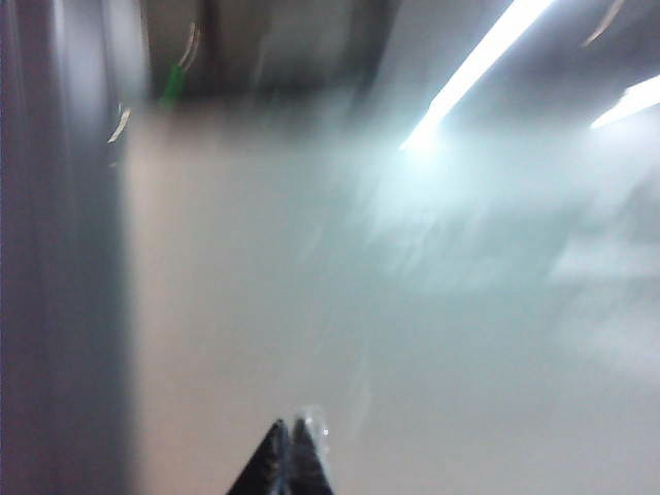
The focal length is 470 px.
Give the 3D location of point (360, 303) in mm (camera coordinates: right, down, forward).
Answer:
(19, 46, 372)

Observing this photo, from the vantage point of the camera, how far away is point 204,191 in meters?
0.378

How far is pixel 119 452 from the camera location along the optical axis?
366mm

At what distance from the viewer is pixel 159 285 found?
375 millimetres

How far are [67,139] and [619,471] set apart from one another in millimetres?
485

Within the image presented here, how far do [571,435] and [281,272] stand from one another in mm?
260

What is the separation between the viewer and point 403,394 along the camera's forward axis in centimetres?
36.9

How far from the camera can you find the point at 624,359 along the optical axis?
1.207 ft

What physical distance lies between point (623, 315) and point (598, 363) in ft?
0.140

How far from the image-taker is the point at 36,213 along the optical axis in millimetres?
326

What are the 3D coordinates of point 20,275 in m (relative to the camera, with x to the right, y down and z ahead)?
(-0.216, 0.020, 0.322)

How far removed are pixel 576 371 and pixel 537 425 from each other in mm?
52

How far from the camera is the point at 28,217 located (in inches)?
12.73

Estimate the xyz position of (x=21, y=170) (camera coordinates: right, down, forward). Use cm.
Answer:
(-21.5, -5.2, 32.2)

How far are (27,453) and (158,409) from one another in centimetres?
8.9

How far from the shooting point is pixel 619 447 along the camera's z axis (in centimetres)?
36.6

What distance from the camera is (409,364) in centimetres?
37.0

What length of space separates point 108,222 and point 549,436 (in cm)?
38.2
